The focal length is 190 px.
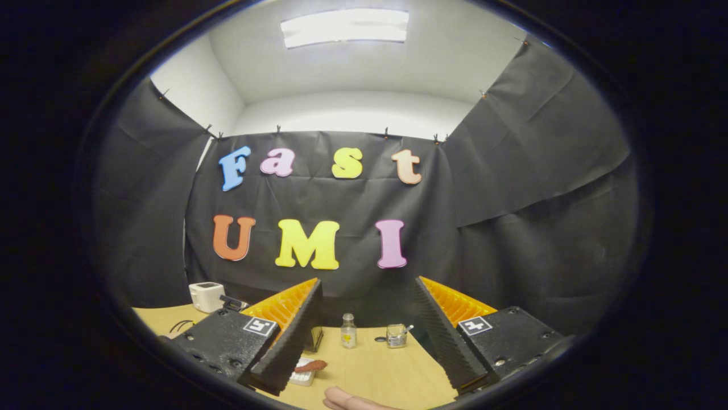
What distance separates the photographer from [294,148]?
3.811 ft

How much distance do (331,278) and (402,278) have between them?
40.0 centimetres

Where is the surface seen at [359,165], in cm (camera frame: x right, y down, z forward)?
(-3.4, -33.4, 121.2)

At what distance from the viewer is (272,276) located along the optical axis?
0.86m

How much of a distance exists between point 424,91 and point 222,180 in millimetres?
2881

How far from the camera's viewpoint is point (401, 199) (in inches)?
44.91

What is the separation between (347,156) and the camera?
1224 mm

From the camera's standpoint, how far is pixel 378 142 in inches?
52.27

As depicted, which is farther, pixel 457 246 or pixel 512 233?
pixel 457 246

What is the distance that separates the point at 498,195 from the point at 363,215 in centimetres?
76.3

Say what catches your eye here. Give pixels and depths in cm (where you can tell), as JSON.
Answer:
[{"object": "counter", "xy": [375, 364]}, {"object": "bottle", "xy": [348, 331], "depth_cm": 54.4}, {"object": "toaster", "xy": [206, 295]}, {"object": "meat", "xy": [311, 365]}]

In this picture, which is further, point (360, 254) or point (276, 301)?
point (360, 254)

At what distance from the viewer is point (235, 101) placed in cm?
161.6

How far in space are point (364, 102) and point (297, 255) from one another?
2.15 meters

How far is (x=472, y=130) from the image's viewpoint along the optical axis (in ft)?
3.08

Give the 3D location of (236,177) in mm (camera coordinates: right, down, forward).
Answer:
(-874, -243, 1012)

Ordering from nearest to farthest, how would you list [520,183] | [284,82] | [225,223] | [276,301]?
[276,301] → [520,183] → [225,223] → [284,82]

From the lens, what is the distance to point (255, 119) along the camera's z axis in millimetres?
1770
